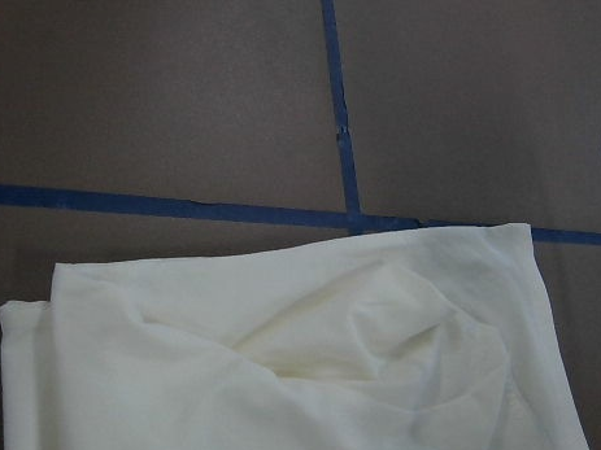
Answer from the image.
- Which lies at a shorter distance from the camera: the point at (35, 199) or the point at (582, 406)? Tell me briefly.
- Going with the point at (35, 199).
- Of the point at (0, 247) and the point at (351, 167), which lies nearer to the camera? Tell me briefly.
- The point at (0, 247), it seems.
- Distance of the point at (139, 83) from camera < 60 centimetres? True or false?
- true
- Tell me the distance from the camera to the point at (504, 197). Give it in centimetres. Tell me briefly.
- Roughly 43.5 centimetres from the viewpoint.
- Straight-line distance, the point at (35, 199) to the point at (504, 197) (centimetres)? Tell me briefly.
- Close to 31.0 centimetres.
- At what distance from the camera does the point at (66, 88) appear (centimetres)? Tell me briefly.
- Around 30.7 centimetres.
